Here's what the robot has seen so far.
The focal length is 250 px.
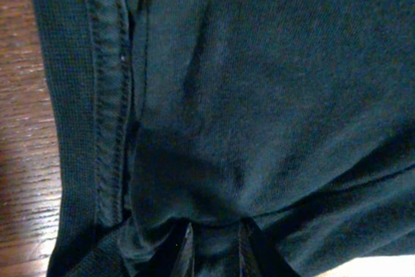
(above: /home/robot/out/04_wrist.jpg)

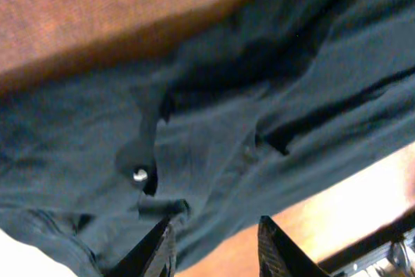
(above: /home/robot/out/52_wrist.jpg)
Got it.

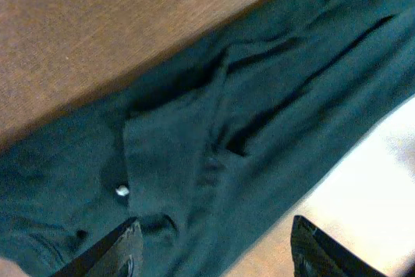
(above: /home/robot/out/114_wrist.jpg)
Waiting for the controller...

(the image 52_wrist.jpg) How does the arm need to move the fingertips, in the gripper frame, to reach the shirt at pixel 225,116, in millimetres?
right by 5 mm; up by 19 mm; forward by 69 mm
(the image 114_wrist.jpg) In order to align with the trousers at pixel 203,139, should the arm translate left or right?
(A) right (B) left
B
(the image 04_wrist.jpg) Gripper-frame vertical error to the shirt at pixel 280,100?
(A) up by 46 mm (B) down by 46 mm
A
